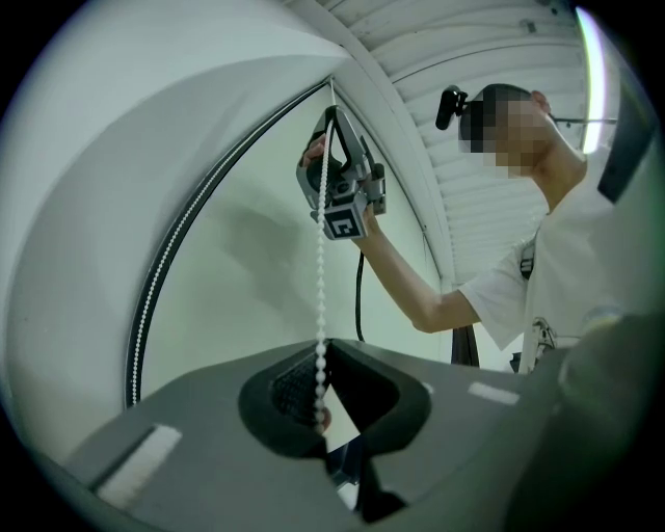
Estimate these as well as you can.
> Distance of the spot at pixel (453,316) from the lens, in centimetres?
27.0
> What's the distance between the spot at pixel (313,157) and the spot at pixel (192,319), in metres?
0.281
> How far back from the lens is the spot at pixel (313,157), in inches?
7.4
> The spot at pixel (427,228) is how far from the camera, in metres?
1.605
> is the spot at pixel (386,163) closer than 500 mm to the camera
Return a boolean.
false
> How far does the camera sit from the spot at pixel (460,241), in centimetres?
203.0
